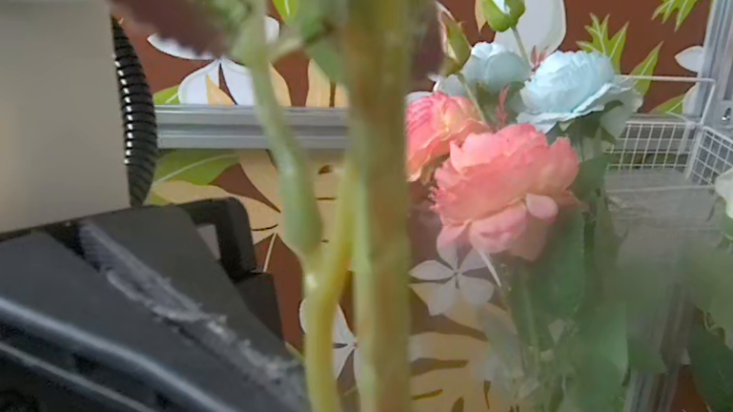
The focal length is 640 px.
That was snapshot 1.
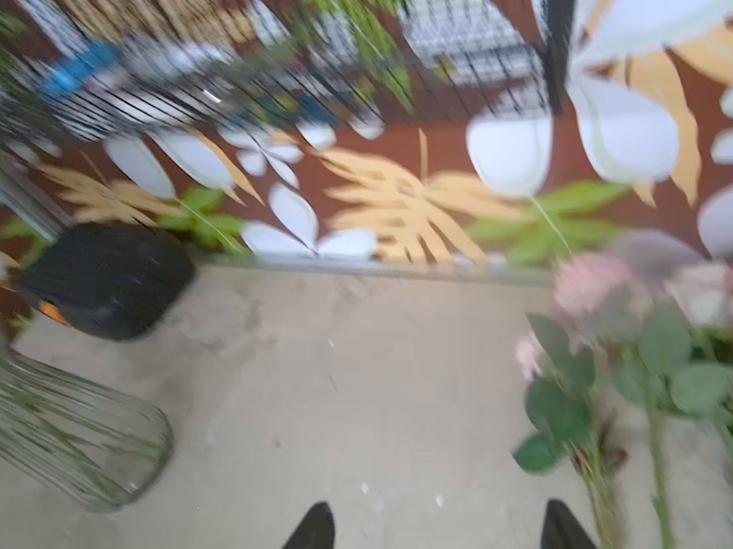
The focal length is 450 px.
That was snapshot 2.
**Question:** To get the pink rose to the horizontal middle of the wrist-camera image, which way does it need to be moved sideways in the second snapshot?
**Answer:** left

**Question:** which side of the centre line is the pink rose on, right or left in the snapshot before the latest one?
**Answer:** right

